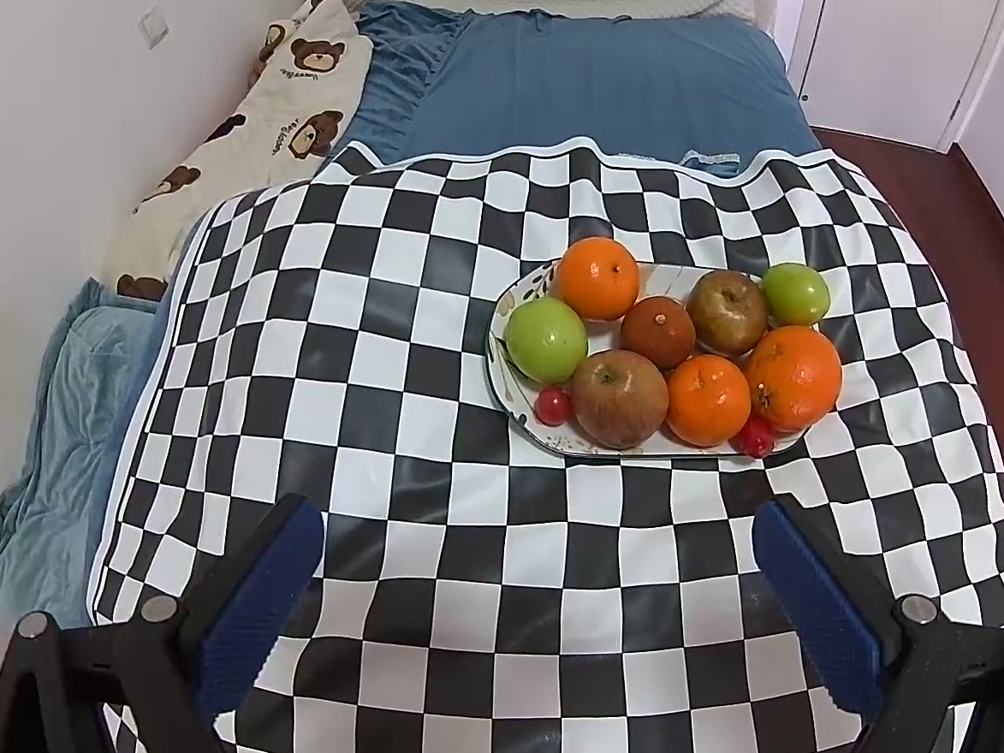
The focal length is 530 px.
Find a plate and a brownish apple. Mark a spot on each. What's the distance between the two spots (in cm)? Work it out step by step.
Plate: at (514, 394), depth ~ 37.2 cm
Brownish apple: at (619, 394), depth ~ 32.4 cm
Offset in the image plane ~ 6.7 cm
Depth offset = 37.2 - 32.4 = 4.8 cm
Distance = sqrt(offset in the image plane**2 + depth offset**2) = sqrt(6.7**2 + 4.8**2) = 8.2 cm
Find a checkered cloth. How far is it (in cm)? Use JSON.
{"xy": [538, 660], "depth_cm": 27.1}
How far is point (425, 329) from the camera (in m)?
0.383
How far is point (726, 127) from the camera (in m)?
1.064
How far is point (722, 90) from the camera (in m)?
1.143
